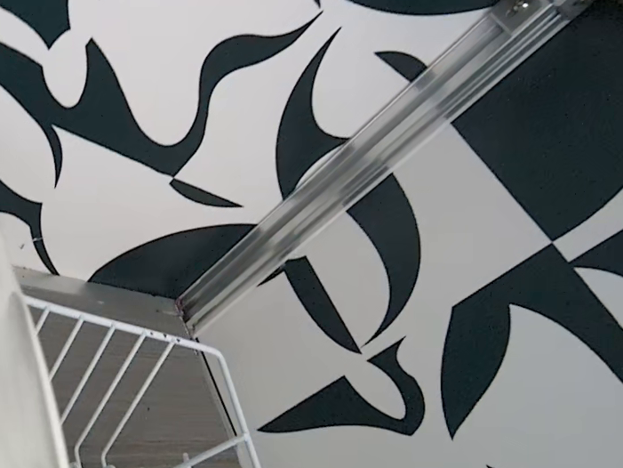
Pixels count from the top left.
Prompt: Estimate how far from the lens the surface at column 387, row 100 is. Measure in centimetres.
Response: 62.3 centimeters

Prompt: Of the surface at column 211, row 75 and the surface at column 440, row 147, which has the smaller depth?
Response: the surface at column 211, row 75

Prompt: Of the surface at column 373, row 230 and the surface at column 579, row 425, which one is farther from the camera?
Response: the surface at column 373, row 230

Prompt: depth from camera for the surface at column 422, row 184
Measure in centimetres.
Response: 63.2 centimeters

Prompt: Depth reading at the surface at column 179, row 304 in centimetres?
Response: 70.1 centimeters

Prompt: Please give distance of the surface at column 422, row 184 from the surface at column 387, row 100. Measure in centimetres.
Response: 7.8 centimeters

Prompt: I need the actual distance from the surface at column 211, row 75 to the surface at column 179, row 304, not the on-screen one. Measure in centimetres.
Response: 30.4 centimeters

